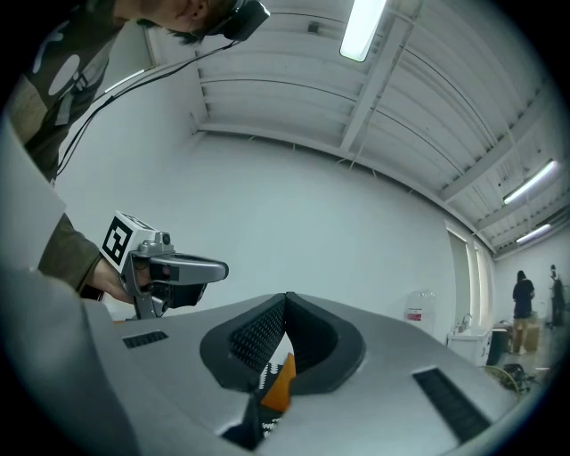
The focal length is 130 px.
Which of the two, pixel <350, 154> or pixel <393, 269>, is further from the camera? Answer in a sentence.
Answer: Of pixel <350, 154> and pixel <393, 269>, the more distant from the viewpoint is pixel <350, 154>.
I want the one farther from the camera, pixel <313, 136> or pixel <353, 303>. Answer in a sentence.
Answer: Of pixel <313, 136> and pixel <353, 303>, the one with the larger depth is pixel <313, 136>.
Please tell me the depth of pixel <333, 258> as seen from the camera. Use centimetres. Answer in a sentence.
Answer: The distance between the lens and pixel <333, 258> is 101.8 cm.
